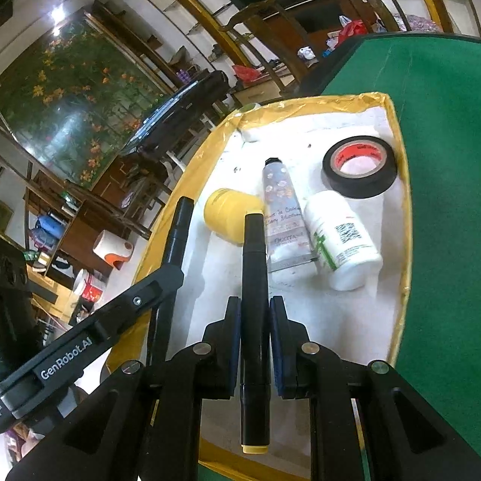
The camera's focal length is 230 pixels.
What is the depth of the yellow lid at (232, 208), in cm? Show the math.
Real size ≈ 4.0 cm
Edges: (216, 234), (243, 192)
Apparent size = √((243 - 216)² + (234 - 192)²) = 50 px
Distance from the camera = focal length · real size / apparent size = 230 · 4.0 / 50 = 18.4 cm
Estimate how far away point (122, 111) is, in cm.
209.6
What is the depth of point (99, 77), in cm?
173.5
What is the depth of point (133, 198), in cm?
148.0
